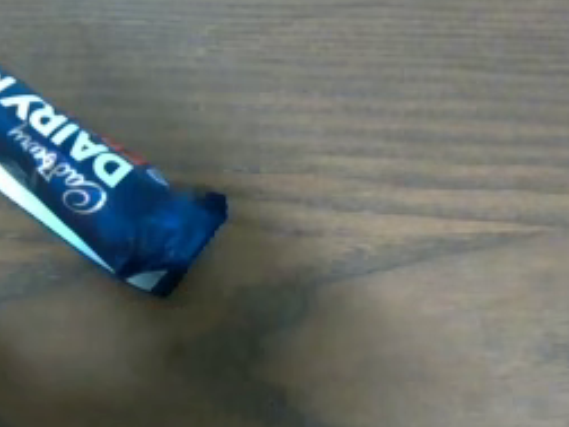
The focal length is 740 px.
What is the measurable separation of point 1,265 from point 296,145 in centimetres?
9.6

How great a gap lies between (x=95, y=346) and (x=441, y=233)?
105 millimetres

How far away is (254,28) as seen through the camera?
0.246 meters

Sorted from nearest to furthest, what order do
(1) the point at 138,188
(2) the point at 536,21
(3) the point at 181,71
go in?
1. (1) the point at 138,188
2. (3) the point at 181,71
3. (2) the point at 536,21

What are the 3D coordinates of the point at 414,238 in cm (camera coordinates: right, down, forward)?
(3.6, 0.7, 22.6)

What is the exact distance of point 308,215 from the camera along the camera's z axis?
222mm

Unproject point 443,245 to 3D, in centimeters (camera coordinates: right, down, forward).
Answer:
(4.4, 0.9, 22.7)

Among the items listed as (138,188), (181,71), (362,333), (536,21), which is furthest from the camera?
(536,21)

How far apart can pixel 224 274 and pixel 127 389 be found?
42mm

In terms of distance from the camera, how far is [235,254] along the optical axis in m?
0.212

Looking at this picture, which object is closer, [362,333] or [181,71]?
[362,333]

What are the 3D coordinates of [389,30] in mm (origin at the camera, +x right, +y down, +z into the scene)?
(33, -60, 255)

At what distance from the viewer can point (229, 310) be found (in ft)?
0.672

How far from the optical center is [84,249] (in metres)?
0.193

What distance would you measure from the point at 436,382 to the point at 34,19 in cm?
16.4

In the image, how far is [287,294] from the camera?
0.210 meters

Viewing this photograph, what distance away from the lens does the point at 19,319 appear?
19.1cm

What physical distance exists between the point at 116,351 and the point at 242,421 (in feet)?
0.124

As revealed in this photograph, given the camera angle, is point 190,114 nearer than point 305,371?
No

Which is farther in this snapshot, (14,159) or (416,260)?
(416,260)

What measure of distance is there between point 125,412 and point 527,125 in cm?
15.3

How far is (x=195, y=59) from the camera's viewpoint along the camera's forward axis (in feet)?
0.773

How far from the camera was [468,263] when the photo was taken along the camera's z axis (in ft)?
0.742
